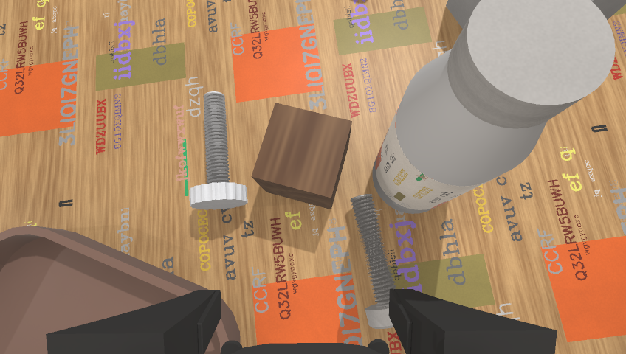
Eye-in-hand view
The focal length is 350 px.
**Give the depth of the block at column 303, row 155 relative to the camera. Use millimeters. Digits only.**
159

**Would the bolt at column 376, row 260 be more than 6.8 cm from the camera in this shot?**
Yes.

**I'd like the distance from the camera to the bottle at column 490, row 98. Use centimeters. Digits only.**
7.5

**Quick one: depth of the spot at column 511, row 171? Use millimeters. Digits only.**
190

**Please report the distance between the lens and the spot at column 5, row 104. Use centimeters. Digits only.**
21.6

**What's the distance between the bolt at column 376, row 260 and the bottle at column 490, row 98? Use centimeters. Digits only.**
10.9

